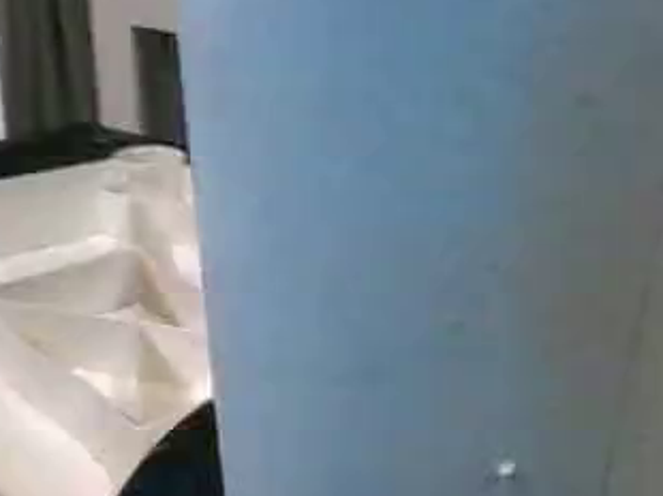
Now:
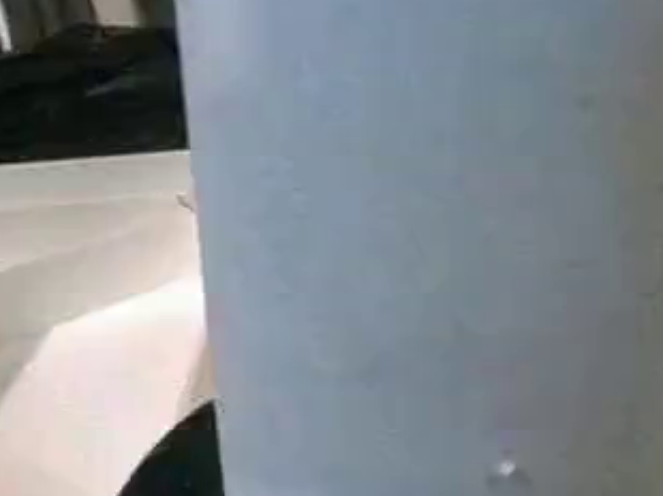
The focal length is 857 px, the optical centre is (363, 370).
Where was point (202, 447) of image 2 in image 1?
on the gripper
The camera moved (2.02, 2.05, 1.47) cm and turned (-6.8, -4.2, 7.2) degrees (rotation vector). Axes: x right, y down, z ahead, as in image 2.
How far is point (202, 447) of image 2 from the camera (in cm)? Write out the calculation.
Match in image 1: it moves with the camera, so can't triangulate
Depth ≈ 8.3 cm
